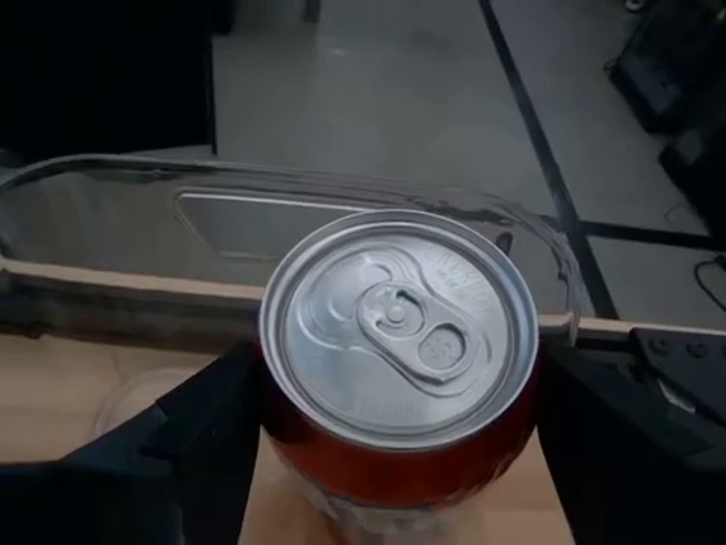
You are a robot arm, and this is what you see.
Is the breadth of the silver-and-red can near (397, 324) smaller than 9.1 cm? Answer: yes
